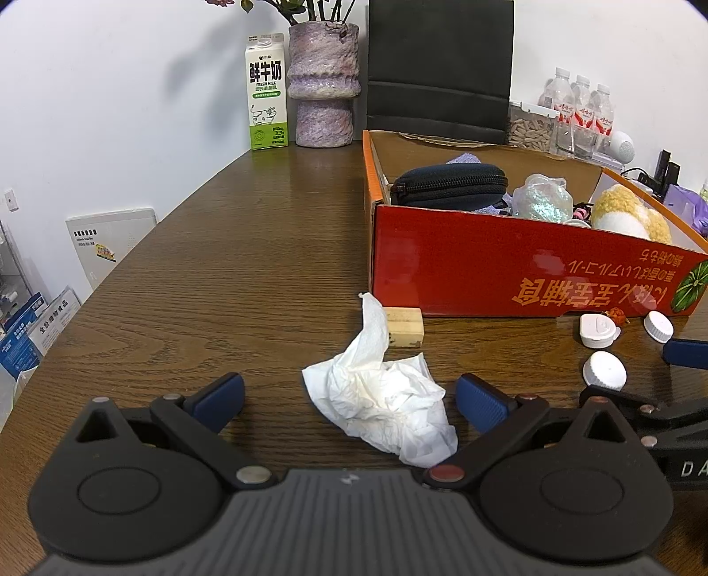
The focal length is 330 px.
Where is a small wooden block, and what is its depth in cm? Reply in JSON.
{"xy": [404, 327], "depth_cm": 17.7}
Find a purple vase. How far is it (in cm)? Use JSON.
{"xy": [324, 84], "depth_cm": 48.3}
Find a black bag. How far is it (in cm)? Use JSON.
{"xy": [440, 66], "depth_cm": 46.0}
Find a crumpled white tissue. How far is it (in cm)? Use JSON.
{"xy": [386, 393], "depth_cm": 13.8}
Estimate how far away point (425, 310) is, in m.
0.194
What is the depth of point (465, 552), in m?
0.037
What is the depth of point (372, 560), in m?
0.037
